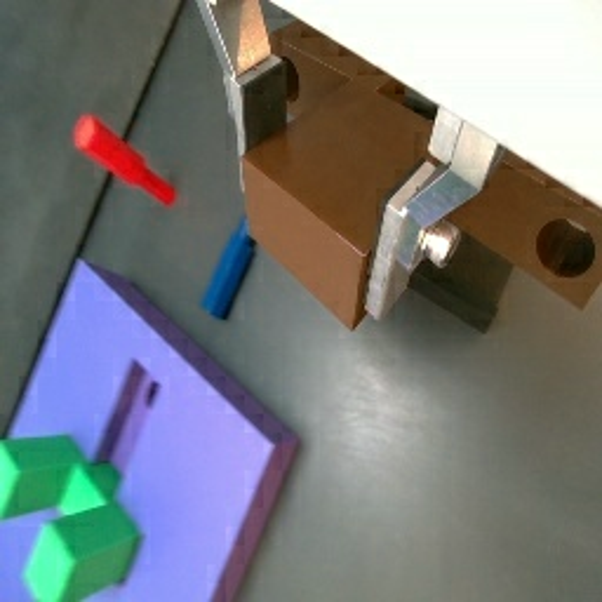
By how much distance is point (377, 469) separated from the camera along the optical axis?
266 mm

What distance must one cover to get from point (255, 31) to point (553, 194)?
128 mm

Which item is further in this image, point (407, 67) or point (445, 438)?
point (445, 438)

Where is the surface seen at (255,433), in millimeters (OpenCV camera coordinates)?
(-26, 66, 248)

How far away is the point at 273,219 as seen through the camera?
15.5 centimetres

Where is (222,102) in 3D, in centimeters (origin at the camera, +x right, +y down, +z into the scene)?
(-7.3, -15.3, 37.2)

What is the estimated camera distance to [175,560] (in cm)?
25.7

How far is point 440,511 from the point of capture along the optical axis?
0.247 m

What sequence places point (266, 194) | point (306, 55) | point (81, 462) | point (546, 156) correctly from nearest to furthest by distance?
point (546, 156), point (266, 194), point (306, 55), point (81, 462)

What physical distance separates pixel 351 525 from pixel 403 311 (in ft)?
0.406

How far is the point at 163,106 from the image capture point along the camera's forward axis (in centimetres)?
40.2

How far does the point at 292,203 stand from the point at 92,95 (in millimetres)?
358

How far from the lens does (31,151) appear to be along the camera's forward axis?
0.380 m

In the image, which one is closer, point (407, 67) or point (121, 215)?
point (407, 67)

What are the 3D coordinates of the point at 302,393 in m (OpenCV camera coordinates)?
(0.007, 0.054, 0.296)

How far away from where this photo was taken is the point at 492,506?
23.6 centimetres

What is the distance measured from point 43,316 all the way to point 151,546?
0.846 ft

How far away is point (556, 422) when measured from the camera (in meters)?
0.230

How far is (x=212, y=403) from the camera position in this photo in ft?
0.864

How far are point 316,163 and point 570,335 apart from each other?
19.7 cm

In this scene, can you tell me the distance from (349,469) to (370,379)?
0.052 m

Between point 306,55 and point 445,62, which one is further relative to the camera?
point 306,55

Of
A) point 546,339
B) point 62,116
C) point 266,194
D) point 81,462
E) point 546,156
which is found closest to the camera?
point 546,156
